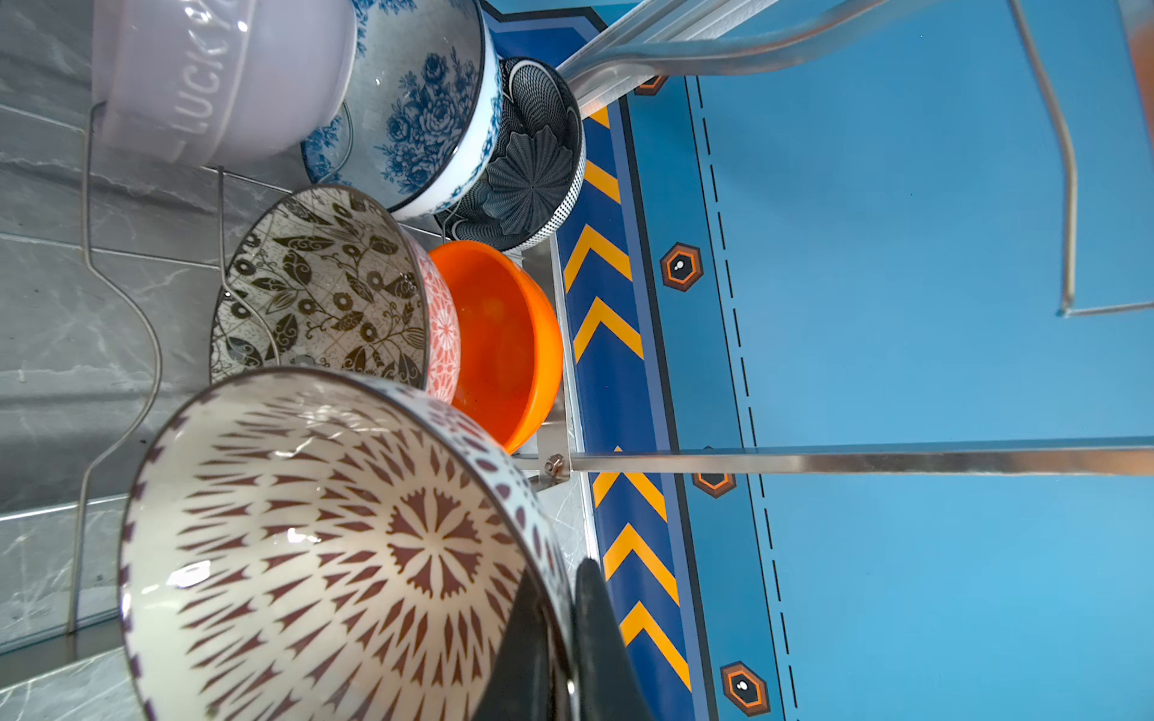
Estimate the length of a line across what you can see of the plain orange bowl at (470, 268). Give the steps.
Physical size ~ 9.2 cm
Edges: (488, 245), (518, 447)
Size in pixels = sqrt((518 - 488)**2 + (447 - 245)**2) = 204 px
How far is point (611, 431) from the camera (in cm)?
47.8
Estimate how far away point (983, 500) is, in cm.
29.0
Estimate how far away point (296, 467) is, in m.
0.120
